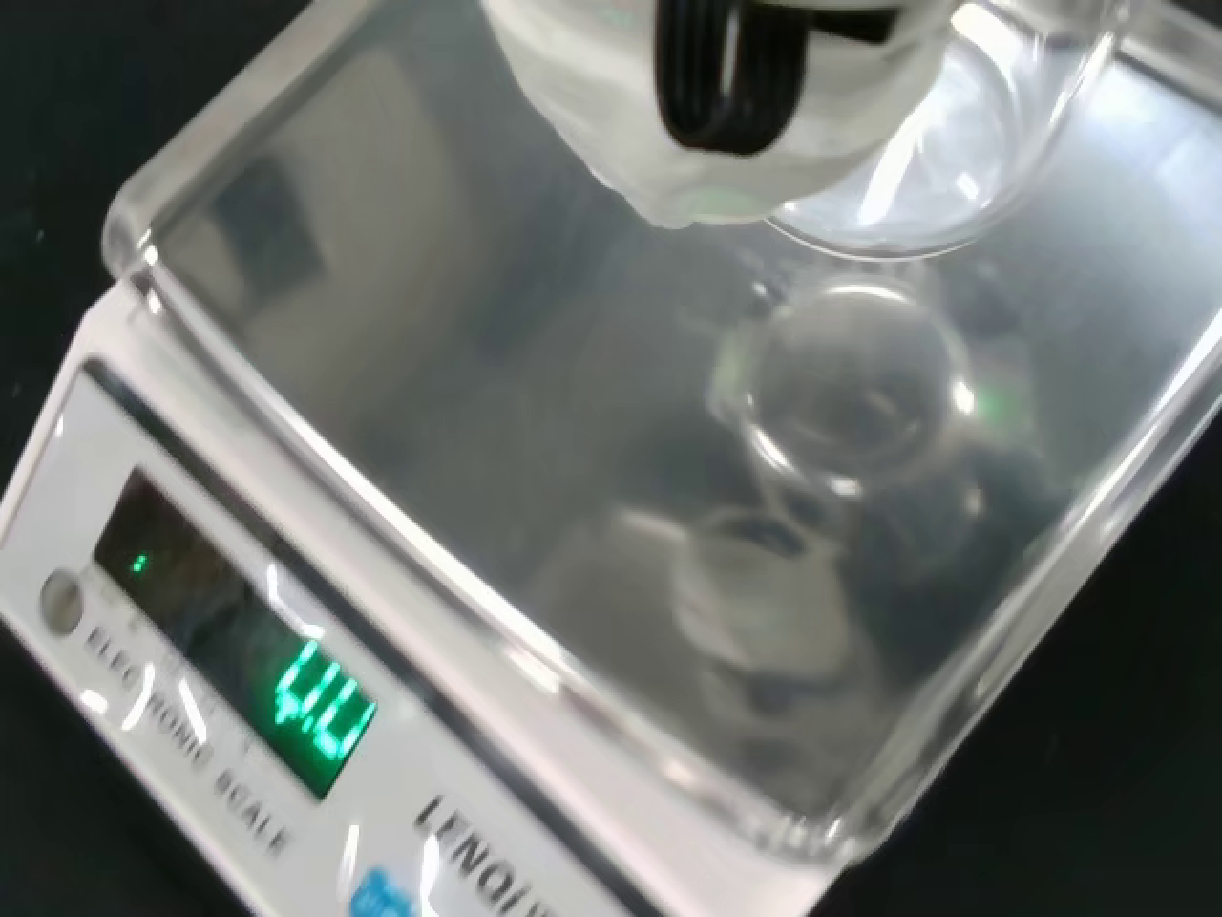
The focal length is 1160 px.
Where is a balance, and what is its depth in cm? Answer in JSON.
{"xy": [506, 549], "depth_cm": 20.3}
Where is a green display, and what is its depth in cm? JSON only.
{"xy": [312, 711], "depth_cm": 22.9}
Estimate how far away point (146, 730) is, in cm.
24.9
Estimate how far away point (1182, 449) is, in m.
0.193
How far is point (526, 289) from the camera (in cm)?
22.1
